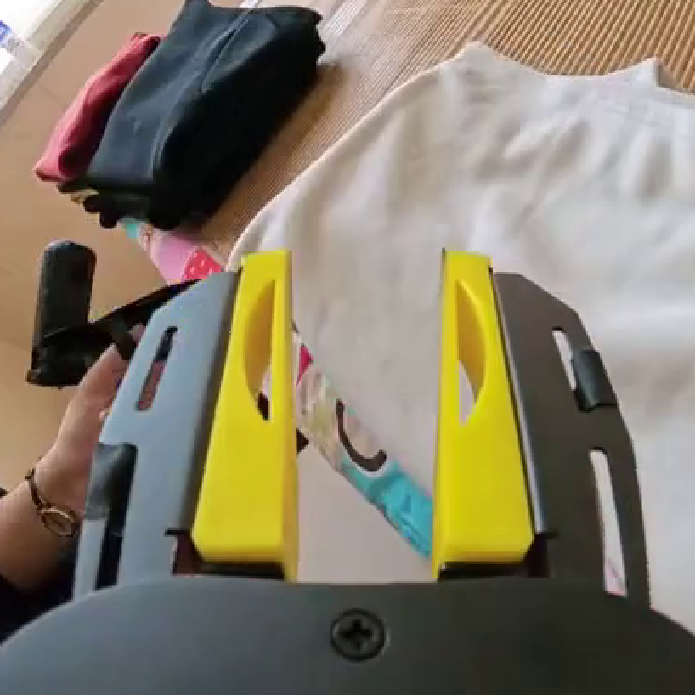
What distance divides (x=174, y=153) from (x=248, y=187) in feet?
0.411

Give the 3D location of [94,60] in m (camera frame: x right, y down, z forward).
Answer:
(-0.923, -0.984, 1.335)

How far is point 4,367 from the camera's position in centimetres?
155.1

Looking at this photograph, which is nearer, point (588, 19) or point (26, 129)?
point (588, 19)

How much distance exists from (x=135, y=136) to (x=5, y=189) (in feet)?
4.005

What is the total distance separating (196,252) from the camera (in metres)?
0.664

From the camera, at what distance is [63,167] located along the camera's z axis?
2.422ft

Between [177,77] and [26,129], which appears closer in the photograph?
[177,77]

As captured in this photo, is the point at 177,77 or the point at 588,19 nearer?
the point at 588,19

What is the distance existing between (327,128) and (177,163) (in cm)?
21.8

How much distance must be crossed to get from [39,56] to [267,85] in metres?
1.300

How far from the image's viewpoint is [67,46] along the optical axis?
1.268m

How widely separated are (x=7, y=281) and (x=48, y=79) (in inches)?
30.70

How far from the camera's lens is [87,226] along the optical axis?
1.608m

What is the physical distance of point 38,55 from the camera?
1.246 meters

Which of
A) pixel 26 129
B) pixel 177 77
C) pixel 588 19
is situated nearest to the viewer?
pixel 588 19

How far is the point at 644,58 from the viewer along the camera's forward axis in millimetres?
354

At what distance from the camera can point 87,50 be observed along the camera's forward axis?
4.288 feet

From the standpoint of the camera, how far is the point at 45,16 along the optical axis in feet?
4.195

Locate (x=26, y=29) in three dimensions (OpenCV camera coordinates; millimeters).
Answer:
(-1249, -1142, 1276)

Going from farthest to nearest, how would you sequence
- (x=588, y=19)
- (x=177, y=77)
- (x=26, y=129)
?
(x=26, y=129)
(x=177, y=77)
(x=588, y=19)

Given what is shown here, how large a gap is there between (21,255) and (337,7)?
1495 millimetres

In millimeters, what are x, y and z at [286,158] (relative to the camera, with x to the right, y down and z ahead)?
(-89, -267, 635)
